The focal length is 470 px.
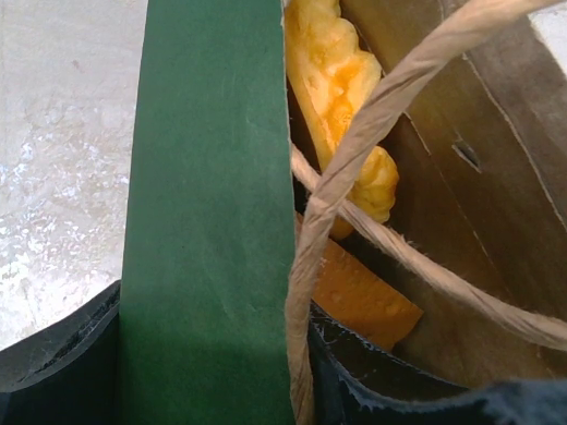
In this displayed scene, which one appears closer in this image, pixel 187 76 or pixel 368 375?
pixel 368 375

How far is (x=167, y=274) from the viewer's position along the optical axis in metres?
0.117

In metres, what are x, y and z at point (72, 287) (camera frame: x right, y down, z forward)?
(-0.139, 0.049, 0.295)

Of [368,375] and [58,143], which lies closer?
[368,375]

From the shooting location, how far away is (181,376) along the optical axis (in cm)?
10.9

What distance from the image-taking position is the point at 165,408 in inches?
4.25

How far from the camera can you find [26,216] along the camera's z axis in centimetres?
29.6

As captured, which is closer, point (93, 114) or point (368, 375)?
point (368, 375)

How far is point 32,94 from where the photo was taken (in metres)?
0.308

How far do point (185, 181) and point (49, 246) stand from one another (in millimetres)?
218

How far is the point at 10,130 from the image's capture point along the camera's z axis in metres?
0.301

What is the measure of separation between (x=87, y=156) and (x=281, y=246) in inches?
9.46

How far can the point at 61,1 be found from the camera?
322mm

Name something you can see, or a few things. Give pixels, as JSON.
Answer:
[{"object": "tan string handle", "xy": [415, 65]}, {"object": "orange slice", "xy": [354, 296]}]

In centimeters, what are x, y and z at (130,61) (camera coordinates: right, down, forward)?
(-11.0, -10.9, 32.6)

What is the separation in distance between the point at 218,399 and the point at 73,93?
27.6 cm

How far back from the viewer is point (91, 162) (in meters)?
0.310

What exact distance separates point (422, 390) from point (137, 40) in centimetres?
32.5
